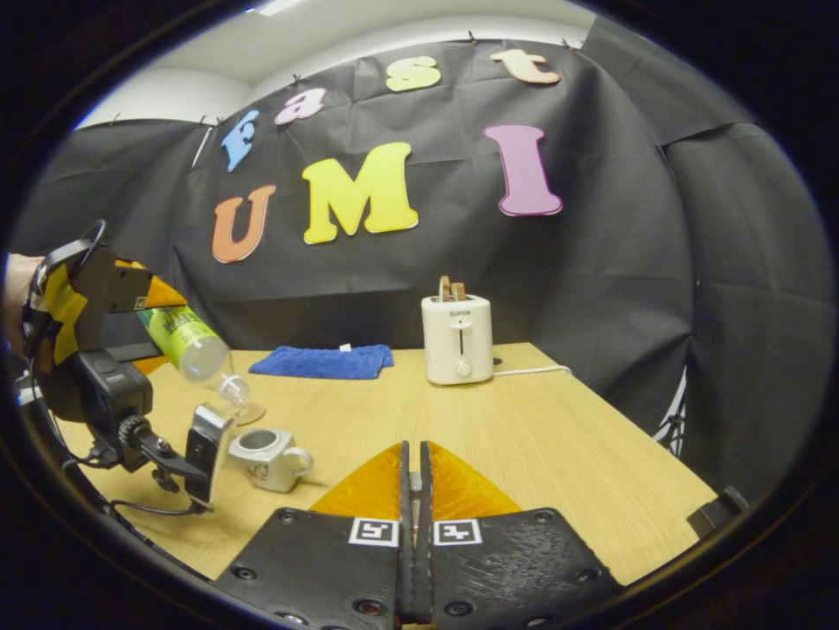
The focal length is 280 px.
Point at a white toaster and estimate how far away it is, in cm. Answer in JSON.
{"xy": [458, 339], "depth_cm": 47.6}
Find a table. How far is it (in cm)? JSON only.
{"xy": [557, 456], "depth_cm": 23.9}
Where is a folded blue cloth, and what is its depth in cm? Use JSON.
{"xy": [321, 360], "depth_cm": 64.8}
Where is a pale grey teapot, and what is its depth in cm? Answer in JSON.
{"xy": [267, 456], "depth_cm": 19.2}
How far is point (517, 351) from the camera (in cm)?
66.4
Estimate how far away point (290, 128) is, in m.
0.721
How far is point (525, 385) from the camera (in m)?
0.456
